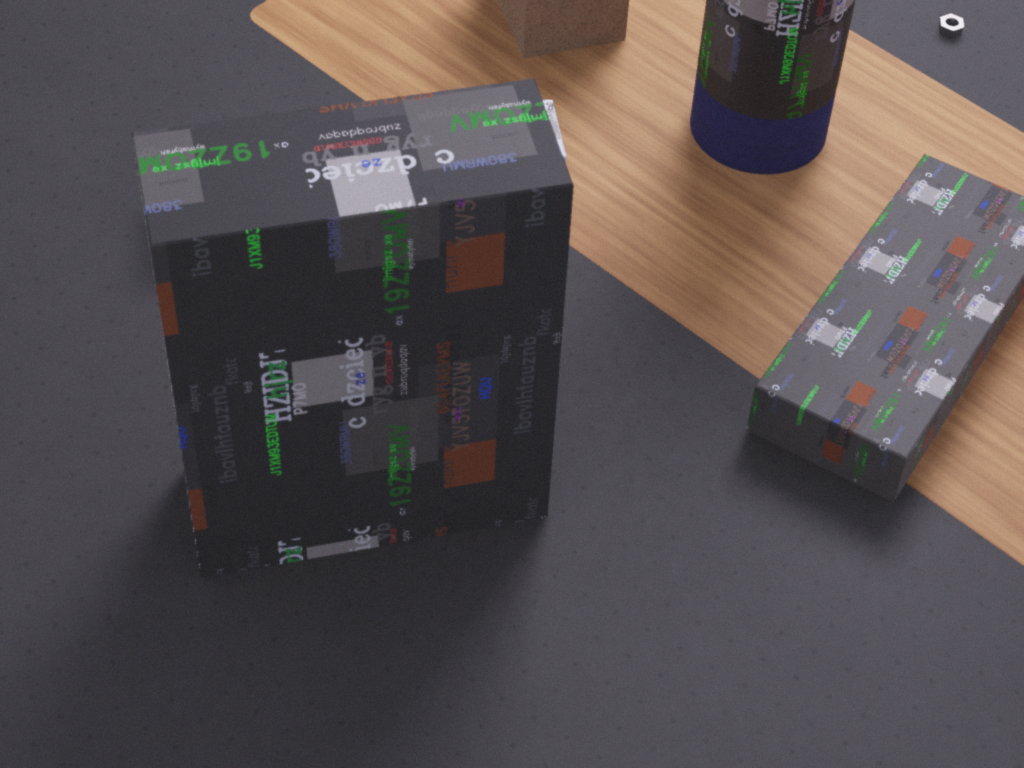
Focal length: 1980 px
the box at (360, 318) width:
16.1cm.
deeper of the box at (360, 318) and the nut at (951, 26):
The nut.
